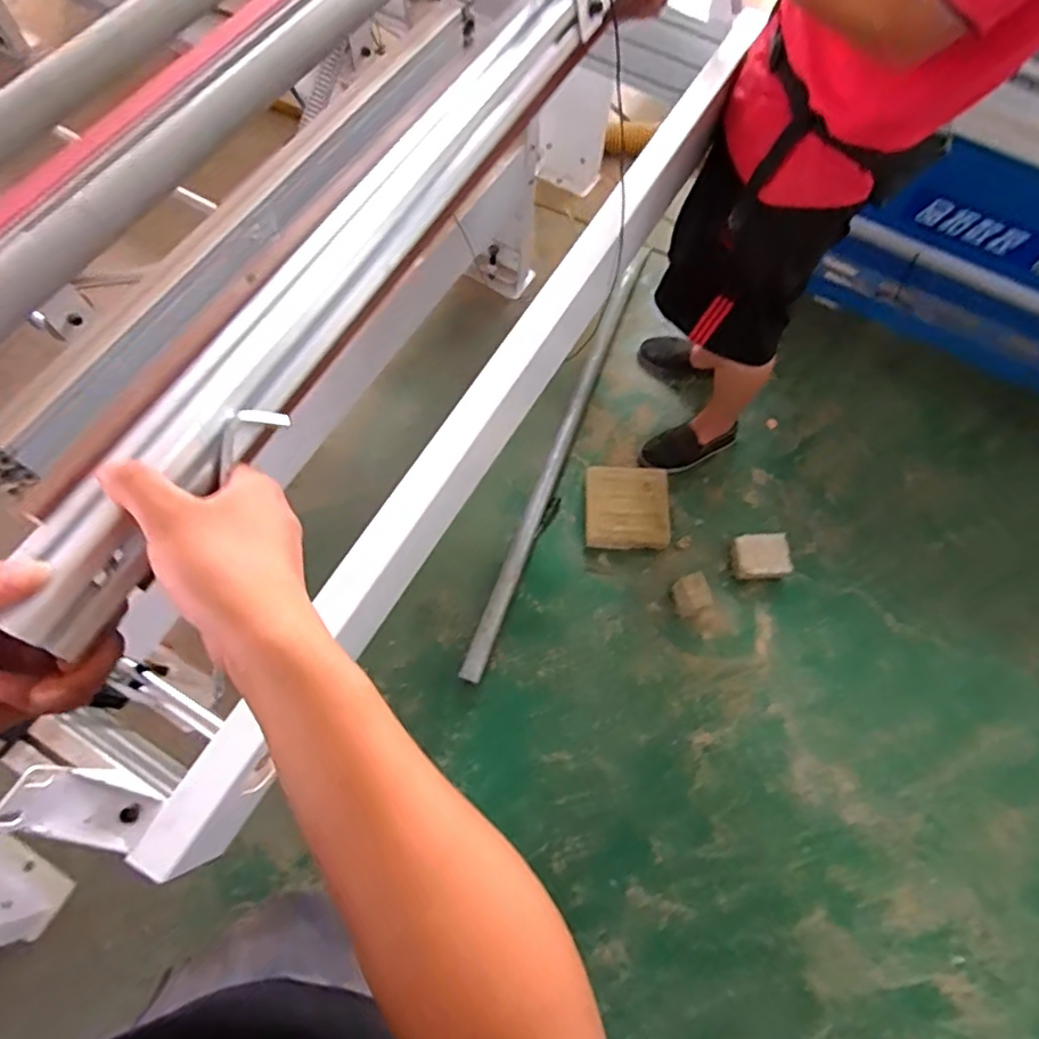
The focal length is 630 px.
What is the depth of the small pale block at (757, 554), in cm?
151.9
